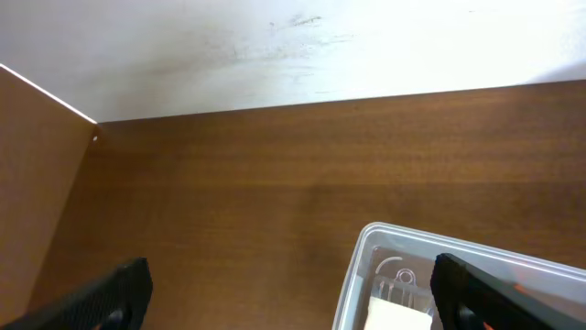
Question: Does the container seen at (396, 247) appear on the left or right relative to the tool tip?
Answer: right

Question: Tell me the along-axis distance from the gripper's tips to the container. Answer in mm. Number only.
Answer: 235

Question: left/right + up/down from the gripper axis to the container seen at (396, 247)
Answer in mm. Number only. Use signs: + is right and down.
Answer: 135, 199

